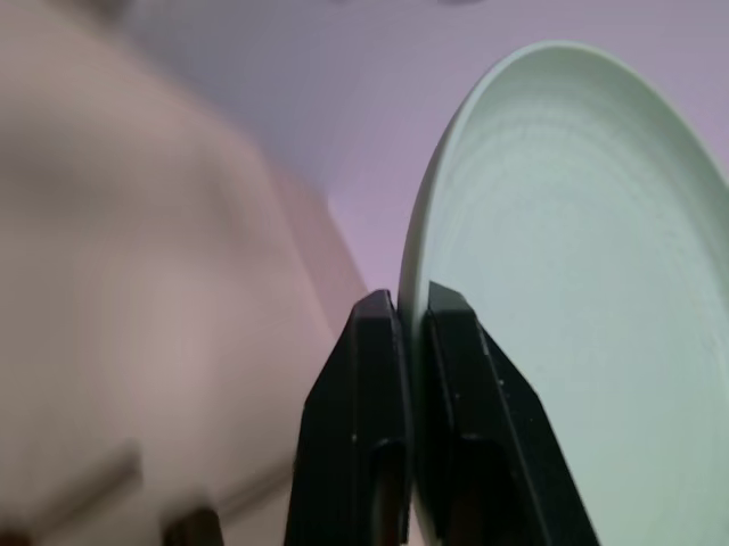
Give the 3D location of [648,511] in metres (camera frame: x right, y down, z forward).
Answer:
(0.094, 0.078, 0.144)

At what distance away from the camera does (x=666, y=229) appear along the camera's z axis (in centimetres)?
18.4

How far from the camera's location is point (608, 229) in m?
0.166

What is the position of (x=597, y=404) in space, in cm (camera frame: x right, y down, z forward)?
(7.7, 4.2, 14.3)

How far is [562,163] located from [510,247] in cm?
4.4

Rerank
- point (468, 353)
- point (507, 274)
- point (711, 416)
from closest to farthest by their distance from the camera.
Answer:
point (468, 353) → point (507, 274) → point (711, 416)

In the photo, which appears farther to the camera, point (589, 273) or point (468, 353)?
point (589, 273)

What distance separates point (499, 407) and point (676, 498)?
0.137m

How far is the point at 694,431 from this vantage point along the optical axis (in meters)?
0.167

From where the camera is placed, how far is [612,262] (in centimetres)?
16.4

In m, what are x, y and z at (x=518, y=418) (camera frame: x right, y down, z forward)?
(0.023, 0.021, 0.064)

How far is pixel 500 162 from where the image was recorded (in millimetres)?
137

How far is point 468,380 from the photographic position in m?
0.066

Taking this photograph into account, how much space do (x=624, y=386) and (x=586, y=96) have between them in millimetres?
102

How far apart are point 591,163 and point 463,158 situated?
0.070m

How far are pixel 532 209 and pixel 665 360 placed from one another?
0.279 feet

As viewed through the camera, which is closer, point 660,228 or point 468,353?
point 468,353

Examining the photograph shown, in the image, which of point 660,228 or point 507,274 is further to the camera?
point 660,228

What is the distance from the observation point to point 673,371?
171 millimetres

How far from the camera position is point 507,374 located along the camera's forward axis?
0.069m

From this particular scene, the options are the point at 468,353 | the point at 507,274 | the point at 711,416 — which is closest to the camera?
the point at 468,353

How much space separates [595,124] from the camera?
164 mm
